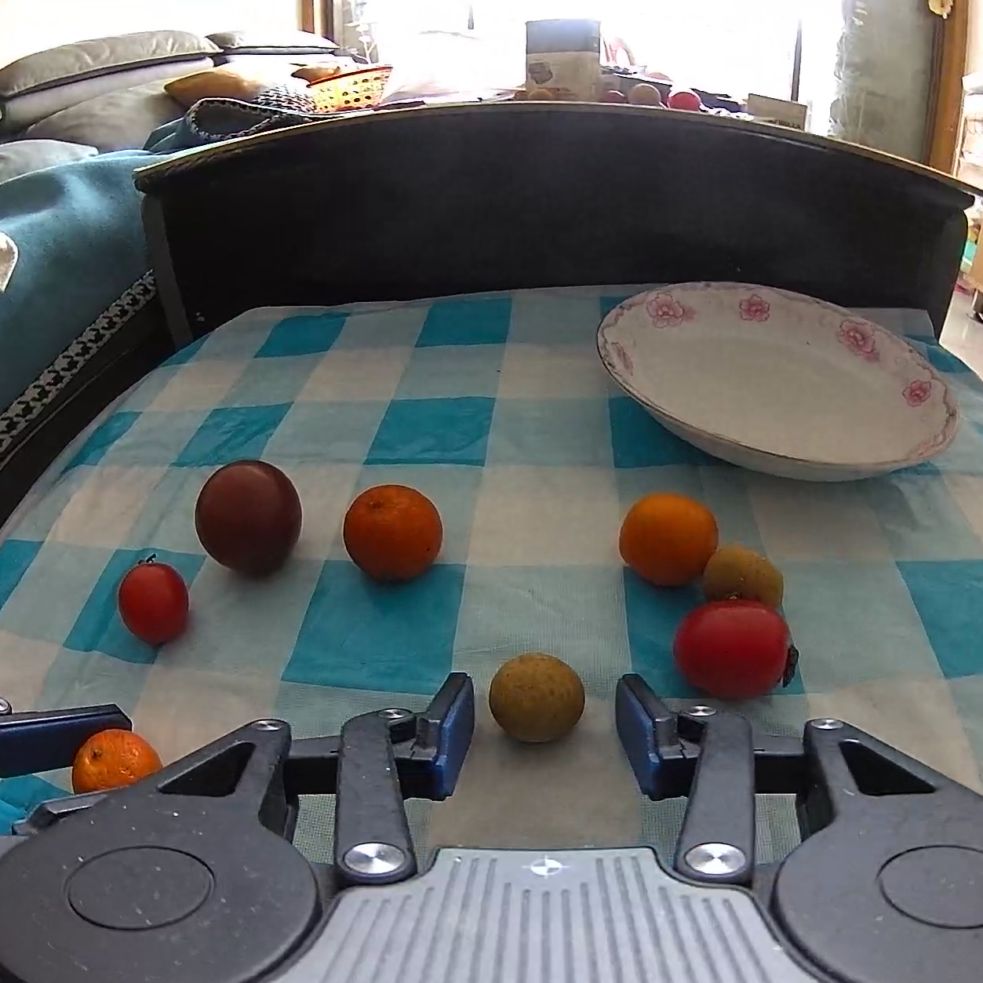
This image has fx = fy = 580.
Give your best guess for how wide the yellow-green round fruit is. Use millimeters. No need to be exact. 27 millimeters
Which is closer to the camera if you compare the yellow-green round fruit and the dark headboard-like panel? the yellow-green round fruit
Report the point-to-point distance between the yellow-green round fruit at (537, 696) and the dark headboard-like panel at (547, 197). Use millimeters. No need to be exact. 317 millimeters
